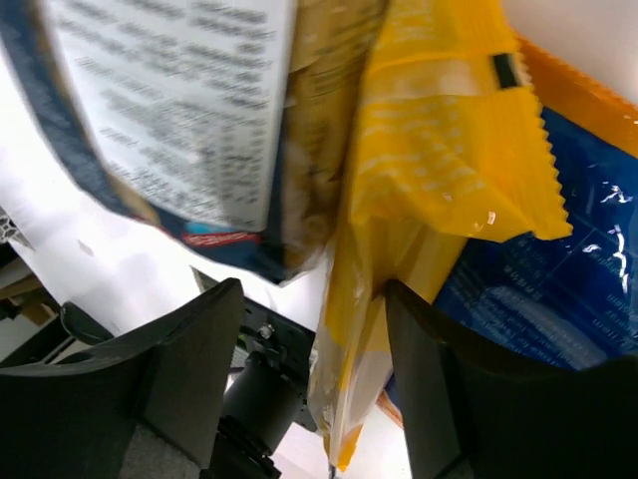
depth reading for point (x=189, y=128) ... 99mm
point (x=371, y=145) vs point (x=122, y=225) nearer ... Point (x=371, y=145)
closer one (point (x=134, y=439), point (x=152, y=146)) ... Point (x=134, y=439)
depth of point (x=381, y=423) ... 344mm
camera depth of point (x=588, y=131) ... 106mm
3D distance between point (x=381, y=423) and point (x=152, y=146) ... 318mm
